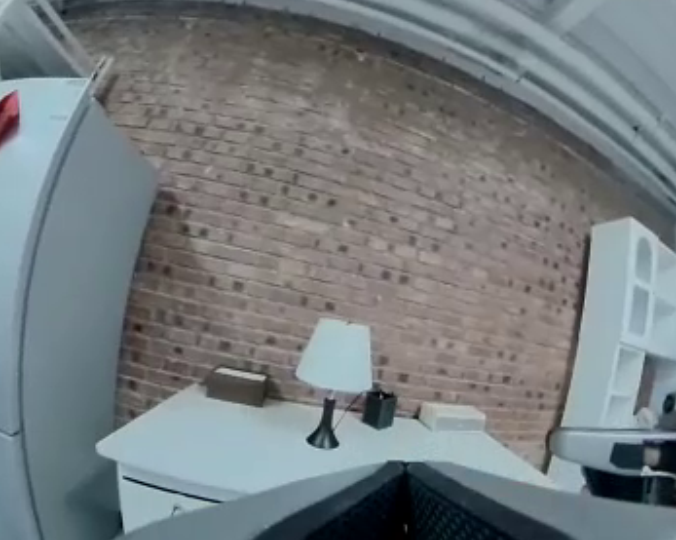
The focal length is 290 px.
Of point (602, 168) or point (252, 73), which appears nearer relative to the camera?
point (252, 73)

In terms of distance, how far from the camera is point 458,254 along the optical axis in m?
1.26

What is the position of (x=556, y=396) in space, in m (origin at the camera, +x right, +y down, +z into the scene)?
(1.186, 0.678, 1.226)

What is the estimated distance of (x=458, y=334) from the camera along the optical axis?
3.981 ft

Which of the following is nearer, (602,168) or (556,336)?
(556,336)

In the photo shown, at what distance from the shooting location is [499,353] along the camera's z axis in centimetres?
122.3

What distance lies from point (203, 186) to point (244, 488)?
1088 mm

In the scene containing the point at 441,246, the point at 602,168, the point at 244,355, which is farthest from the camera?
the point at 602,168

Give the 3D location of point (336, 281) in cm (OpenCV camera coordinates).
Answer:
(-0.9, 4.6, 119.3)

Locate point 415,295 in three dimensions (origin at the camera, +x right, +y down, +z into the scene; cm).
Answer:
(32.9, 10.4, 121.8)

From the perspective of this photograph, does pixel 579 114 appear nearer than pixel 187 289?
No

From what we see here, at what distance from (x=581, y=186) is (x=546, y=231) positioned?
0.49 meters

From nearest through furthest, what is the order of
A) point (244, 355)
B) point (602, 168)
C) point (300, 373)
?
point (300, 373), point (244, 355), point (602, 168)

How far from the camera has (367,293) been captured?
1.20 m

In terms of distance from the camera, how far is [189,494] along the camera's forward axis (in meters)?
0.54

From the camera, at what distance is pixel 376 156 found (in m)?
1.28

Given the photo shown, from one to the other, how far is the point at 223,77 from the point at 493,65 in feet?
4.24

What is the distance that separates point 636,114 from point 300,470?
7.375 ft

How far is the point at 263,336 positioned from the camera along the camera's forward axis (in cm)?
113.6

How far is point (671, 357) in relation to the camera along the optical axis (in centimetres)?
101.4

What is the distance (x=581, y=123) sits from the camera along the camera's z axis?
4.406ft

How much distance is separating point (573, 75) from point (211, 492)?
2250 millimetres

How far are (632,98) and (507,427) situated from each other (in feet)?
6.36
